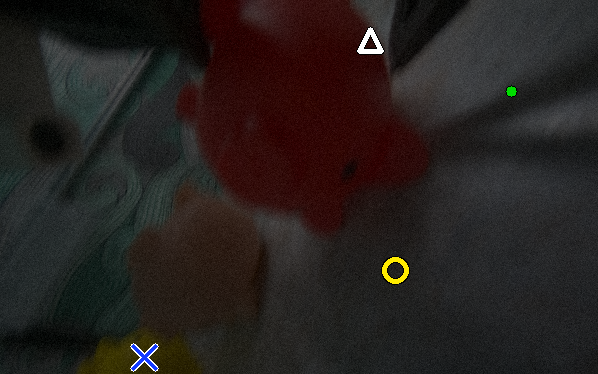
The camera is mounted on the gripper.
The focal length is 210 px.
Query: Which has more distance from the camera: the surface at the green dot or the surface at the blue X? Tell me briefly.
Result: The surface at the blue X.
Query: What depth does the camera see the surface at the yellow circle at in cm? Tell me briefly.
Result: Depth: 9.2 cm.
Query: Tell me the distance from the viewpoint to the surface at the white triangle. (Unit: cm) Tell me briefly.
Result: 8.3 cm or so.
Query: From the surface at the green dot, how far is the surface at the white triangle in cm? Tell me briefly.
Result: That's roughly 5.7 cm.
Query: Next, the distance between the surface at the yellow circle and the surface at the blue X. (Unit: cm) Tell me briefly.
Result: 27.2 cm
